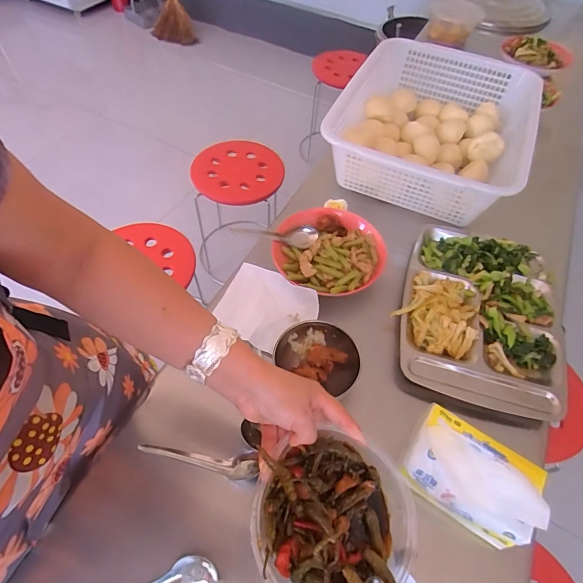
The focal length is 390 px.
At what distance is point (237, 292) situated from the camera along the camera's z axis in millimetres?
690

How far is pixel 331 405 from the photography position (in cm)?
40.2

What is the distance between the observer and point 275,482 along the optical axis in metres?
0.400

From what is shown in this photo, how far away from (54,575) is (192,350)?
0.390 meters

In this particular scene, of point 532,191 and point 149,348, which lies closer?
point 149,348

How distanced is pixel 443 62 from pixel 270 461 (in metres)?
0.974

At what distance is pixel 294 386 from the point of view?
37.8 centimetres

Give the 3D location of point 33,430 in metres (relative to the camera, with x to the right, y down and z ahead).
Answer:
(-0.241, 0.130, 0.360)

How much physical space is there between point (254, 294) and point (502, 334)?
1.358ft

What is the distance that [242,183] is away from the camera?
4.080 ft

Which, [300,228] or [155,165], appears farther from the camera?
[155,165]

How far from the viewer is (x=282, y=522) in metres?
0.398

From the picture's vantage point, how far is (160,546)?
70.0 cm

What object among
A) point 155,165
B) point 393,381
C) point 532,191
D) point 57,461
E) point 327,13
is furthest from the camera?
point 327,13

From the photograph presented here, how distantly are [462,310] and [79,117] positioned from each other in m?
2.219

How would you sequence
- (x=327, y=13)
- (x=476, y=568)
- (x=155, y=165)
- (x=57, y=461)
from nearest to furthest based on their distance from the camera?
(x=57, y=461), (x=476, y=568), (x=155, y=165), (x=327, y=13)

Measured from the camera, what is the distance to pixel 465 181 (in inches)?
25.11

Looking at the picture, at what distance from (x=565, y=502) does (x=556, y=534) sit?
98 millimetres

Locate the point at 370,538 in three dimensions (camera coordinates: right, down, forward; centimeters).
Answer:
(8.2, 25.5, 39.8)

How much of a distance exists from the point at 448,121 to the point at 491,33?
69.8 centimetres

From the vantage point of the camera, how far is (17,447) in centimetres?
35.2

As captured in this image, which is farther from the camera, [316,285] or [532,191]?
[532,191]

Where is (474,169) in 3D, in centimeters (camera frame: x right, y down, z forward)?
(38.6, -25.8, 81.4)
